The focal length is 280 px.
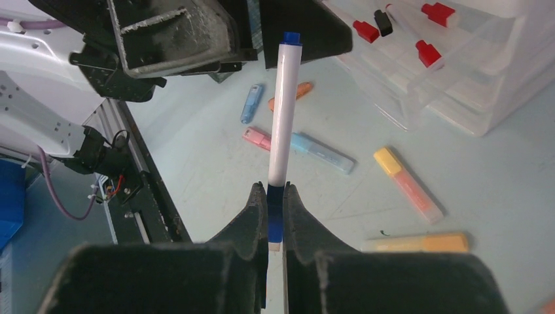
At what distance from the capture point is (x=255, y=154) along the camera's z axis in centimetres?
51.2

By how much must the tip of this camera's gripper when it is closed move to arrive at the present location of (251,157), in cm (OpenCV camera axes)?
(-4.9, -1.5, 36.2)

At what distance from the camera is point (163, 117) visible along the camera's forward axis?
0.684 m

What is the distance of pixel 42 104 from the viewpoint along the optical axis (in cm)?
47.4

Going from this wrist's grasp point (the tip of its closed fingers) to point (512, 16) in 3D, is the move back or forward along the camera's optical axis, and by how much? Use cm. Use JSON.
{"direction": "forward", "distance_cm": 5.2}

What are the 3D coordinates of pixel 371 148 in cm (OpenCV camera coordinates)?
(13.5, -1.2, 41.6)

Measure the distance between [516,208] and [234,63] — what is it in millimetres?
341

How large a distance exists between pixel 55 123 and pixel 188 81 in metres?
0.291

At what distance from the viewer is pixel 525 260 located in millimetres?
293

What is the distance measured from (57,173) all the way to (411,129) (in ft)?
3.095

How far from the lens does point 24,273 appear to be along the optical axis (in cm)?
69.6

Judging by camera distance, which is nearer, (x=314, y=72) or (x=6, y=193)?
(x=314, y=72)

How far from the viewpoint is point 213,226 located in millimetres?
491

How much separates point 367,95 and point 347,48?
12.40 inches

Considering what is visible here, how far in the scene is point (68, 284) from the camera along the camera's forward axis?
3.1 cm

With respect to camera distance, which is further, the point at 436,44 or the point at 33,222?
the point at 33,222

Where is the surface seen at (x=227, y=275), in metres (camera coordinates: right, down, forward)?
(-0.006, 0.013, 0.032)

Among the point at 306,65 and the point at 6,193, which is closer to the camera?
the point at 306,65

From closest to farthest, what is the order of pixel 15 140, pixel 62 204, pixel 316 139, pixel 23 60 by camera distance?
pixel 23 60, pixel 316 139, pixel 62 204, pixel 15 140

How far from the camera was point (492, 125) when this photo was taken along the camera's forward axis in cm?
34.4

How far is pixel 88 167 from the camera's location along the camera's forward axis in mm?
581

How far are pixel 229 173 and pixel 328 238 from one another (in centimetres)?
45.4

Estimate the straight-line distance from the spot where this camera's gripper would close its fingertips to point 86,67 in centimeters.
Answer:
23.8

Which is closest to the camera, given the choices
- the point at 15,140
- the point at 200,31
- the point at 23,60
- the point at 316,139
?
the point at 200,31

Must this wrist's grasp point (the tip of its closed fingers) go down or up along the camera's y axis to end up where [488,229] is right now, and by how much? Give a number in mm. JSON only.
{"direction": "down", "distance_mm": 66}

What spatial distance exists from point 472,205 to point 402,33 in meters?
0.217

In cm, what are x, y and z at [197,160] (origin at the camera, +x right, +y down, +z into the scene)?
(-16.8, 0.7, 57.3)
